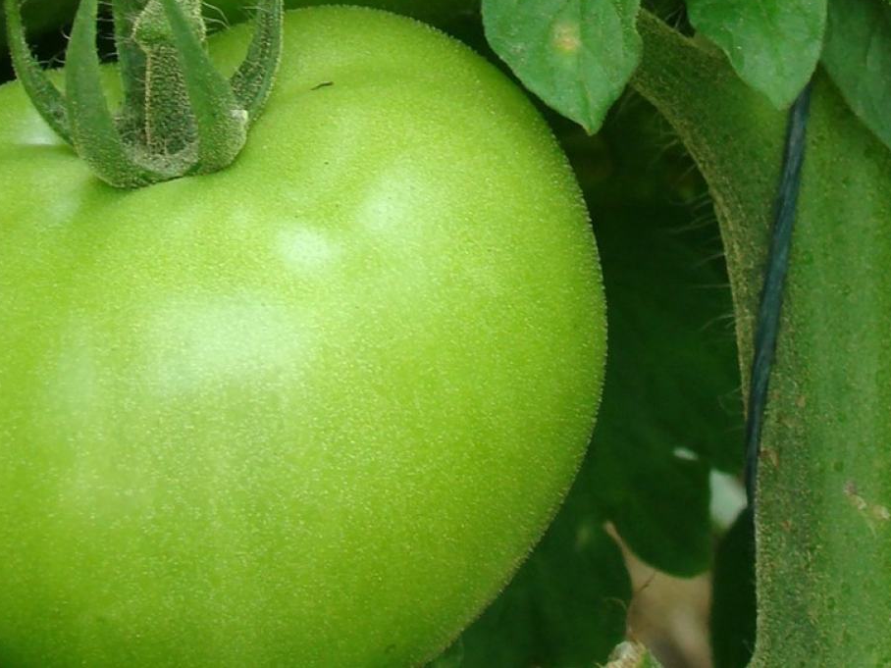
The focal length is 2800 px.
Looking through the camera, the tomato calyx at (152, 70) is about 32 centimeters away.
